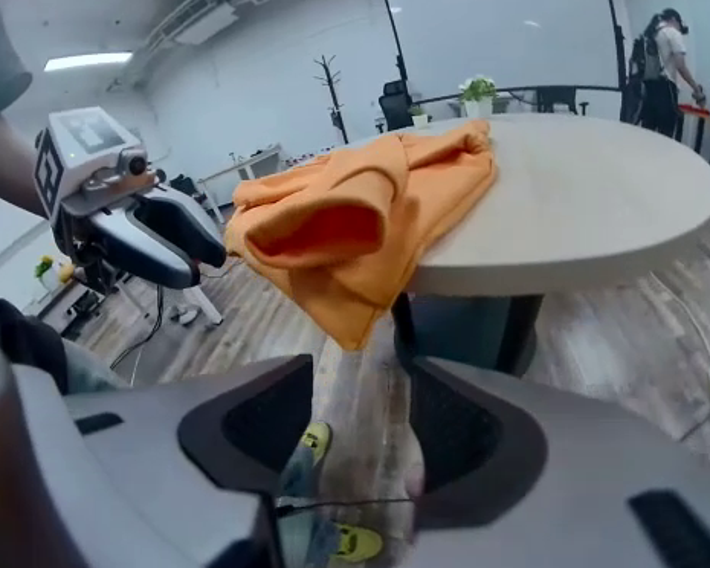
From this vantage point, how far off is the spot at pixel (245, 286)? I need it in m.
1.70 m.
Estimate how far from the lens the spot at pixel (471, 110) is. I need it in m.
0.55 m.
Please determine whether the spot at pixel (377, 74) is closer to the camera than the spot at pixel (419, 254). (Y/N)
N.
